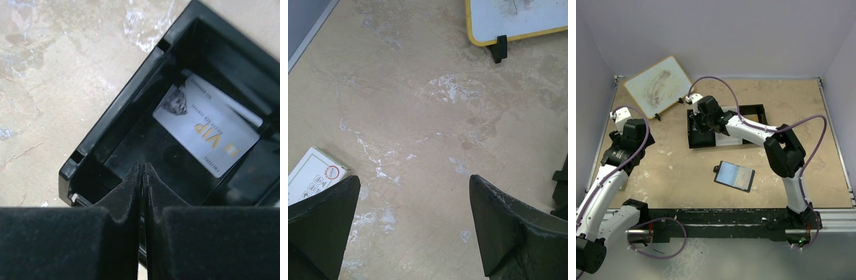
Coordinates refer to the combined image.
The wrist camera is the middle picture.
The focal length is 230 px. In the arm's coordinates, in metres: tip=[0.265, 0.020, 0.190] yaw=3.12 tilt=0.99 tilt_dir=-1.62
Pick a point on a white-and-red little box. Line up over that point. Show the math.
White-and-red little box: pixel (302, 183)
Going straight down, the gripper lands at: (413, 179)
Gap right in the image ≈ -0.137 m
Gap up in the image ≈ -0.006 m
Image right, in the arm's axes = (cos(yaw), sin(yaw)) = (cos(3.12), sin(3.12)) = (-1.000, 0.022)
Image up, in the arm's axes = (-sin(yaw), cos(yaw)) = (-0.022, -1.000)
Move = gap right × image right + gap up × image up = -0.137 × (-1.000, 0.022) + (-0.006) × (-0.022, -1.000) = (0.137, 0.003) m
Goal = tip + move = (0.265, 0.020) + (0.137, 0.003) = (0.402, 0.023) m
Length of the move = √(0.137² + 0.003²) = 0.137 m
Lined up already (within 0.02 m)? 0.137 ≥ 0.02, so no
